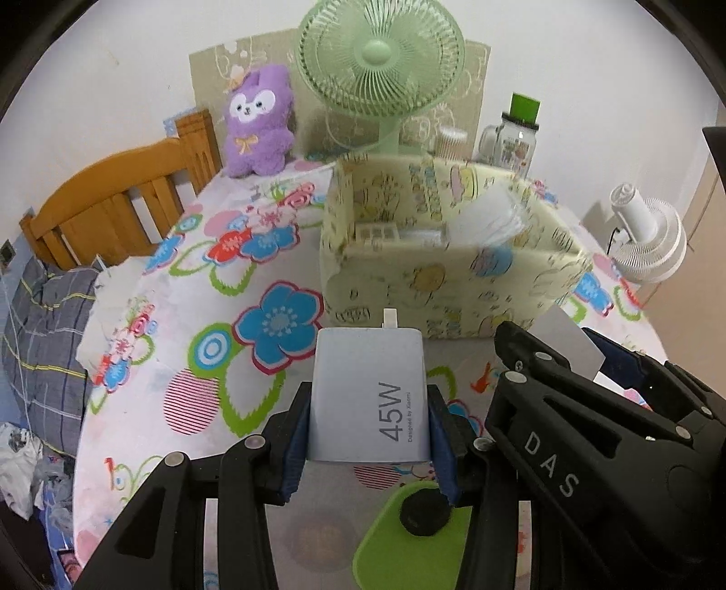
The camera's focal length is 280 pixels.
Straight-line distance, the black disc at column 418, row 531 to the pale yellow cartoon-print storage box at column 454, row 291: 15.5 centimeters.
The camera's distance to the black disc at column 418, row 531 comes out to 13.0 centimeters.
The depth of the point at column 359, row 312 is 19.2 centimeters.
As the crow flies, the point at column 194, row 142 to the point at column 235, row 351 is 49.3 centimeters.
The point at column 285, row 533 sits 13.6 centimeters from the camera.
From the viewpoint of this photo, the pale yellow cartoon-print storage box at column 454, row 291 is 17.4 centimeters away.
The point at column 581, row 165 appears at a camera distance of 50.4 centimeters.
